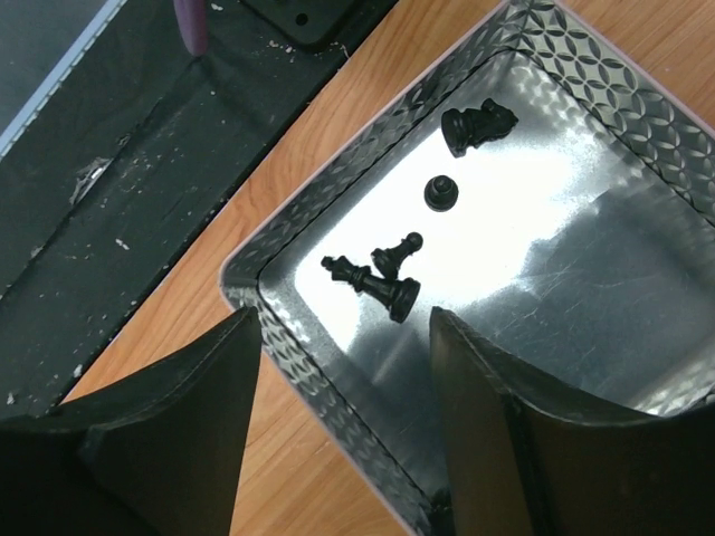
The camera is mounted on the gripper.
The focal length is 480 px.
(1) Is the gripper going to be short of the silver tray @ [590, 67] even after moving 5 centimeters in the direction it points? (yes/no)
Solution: yes
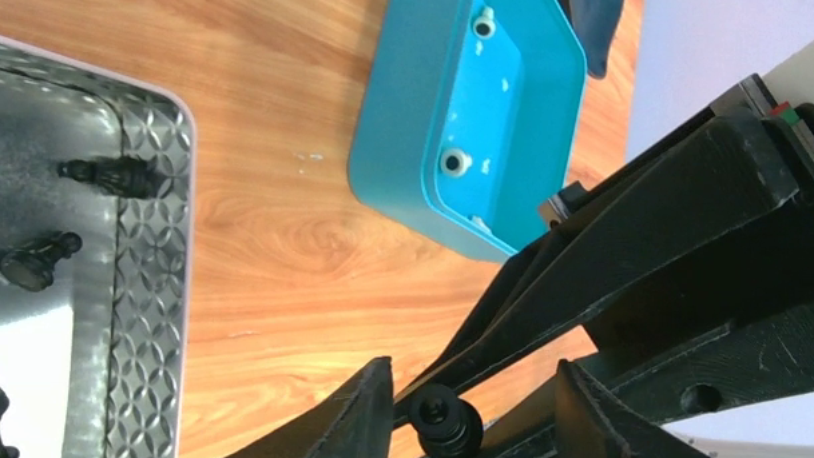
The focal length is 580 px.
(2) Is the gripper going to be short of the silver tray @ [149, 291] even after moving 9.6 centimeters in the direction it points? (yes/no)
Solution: no
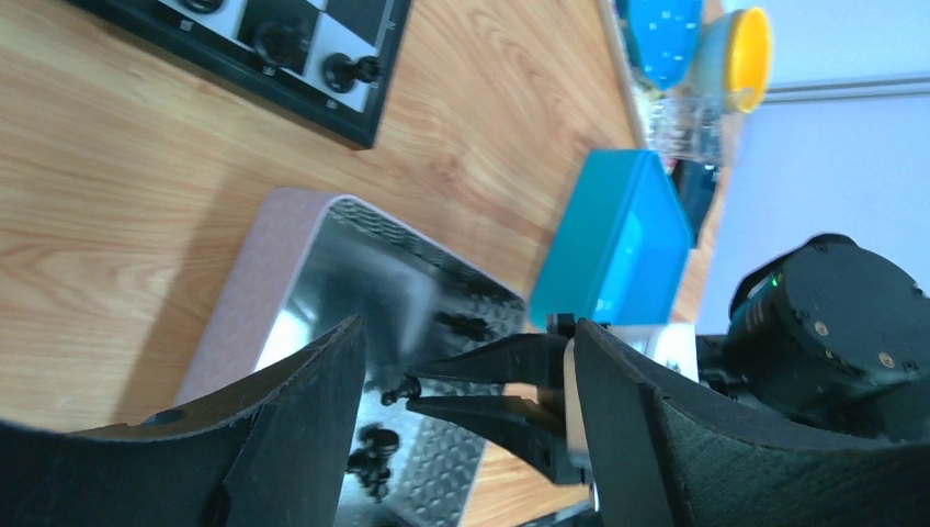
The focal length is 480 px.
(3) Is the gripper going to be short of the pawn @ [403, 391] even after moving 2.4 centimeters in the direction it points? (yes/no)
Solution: yes
